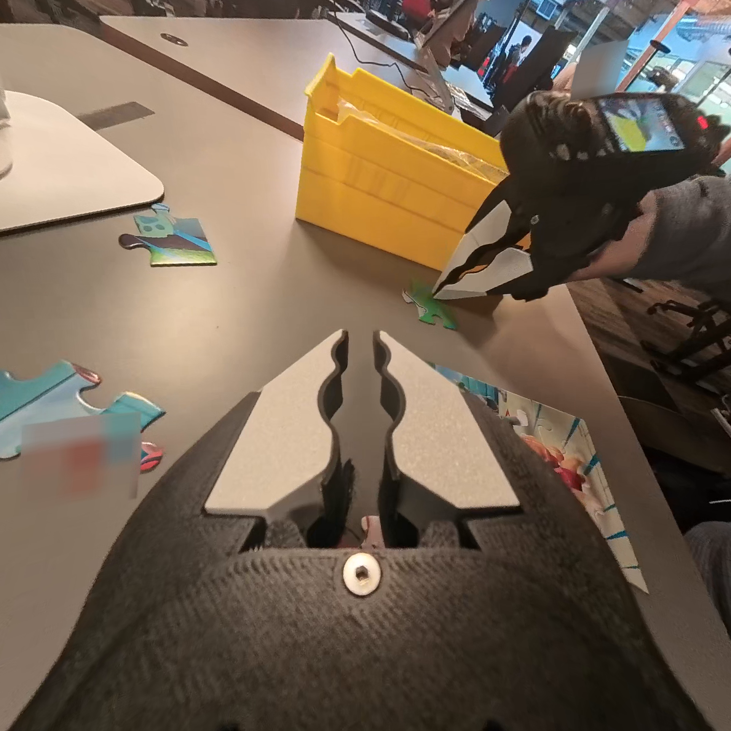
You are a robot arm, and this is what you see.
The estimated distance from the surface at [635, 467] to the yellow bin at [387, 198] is 33 centimeters.
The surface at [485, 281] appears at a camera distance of 26 centimeters.
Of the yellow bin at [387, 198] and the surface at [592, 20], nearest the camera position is the yellow bin at [387, 198].
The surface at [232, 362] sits 19 centimeters from the camera.
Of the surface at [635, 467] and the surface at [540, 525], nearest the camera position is the surface at [540, 525].
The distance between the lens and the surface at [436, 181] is 27 centimeters.
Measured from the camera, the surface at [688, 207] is 21 centimeters away.
